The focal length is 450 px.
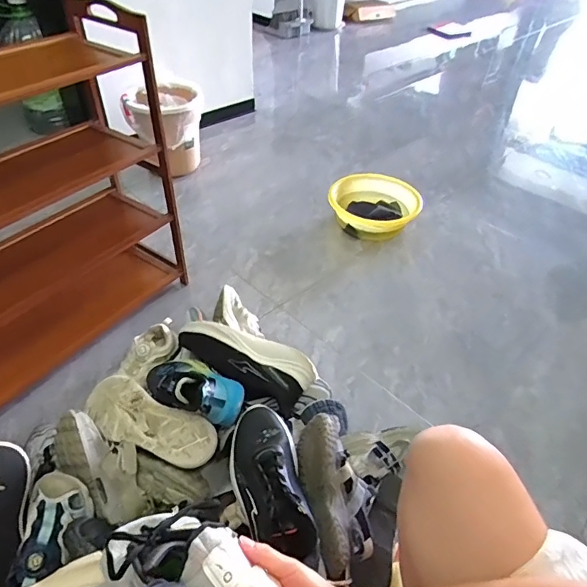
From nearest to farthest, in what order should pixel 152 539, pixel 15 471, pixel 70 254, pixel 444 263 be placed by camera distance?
pixel 152 539, pixel 15 471, pixel 70 254, pixel 444 263

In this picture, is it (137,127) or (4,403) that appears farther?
(137,127)

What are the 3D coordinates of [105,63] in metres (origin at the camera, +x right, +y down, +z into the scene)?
(-0.354, -0.433, 0.844)

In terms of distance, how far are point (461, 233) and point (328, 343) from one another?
666mm

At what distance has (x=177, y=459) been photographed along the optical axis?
795 mm

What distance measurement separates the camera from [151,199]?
1.646m

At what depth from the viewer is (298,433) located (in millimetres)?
826

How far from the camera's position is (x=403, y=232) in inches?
55.90

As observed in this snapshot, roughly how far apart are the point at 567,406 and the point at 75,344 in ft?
3.721

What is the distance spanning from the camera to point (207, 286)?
1261mm

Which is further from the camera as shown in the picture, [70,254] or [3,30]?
[3,30]

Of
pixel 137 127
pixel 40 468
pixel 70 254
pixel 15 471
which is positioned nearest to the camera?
pixel 15 471

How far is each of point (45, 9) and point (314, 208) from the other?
1.062 metres

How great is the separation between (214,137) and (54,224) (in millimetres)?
862

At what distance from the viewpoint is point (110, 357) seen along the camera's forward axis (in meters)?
1.121

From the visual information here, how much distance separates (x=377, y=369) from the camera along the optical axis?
1.079m

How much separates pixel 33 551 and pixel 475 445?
0.644 meters

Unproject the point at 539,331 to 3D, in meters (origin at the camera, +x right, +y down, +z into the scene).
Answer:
(0.628, 0.097, 1.145)

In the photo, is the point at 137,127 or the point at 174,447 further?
the point at 137,127

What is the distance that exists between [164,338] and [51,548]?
45.6 cm

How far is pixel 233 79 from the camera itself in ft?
6.513

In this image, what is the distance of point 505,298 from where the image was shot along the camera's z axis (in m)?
1.225

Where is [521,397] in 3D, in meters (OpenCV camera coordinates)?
(0.521, 0.237, 1.028)
